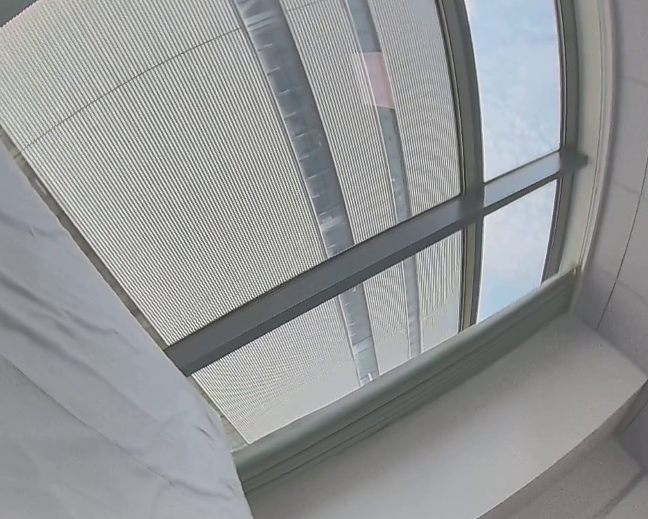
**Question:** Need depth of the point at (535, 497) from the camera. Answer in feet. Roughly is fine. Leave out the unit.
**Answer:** 7

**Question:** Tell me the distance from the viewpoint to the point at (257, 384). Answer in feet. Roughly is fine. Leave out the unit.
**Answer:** 5

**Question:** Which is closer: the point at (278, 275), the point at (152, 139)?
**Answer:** point at (152, 139)

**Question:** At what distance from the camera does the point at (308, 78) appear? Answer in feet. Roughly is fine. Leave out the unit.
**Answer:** 4

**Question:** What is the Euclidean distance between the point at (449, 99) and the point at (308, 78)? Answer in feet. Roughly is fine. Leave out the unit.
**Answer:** 2

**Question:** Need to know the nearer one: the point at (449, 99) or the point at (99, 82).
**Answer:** point at (99, 82)

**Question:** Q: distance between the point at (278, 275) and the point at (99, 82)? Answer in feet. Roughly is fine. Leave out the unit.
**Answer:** 3

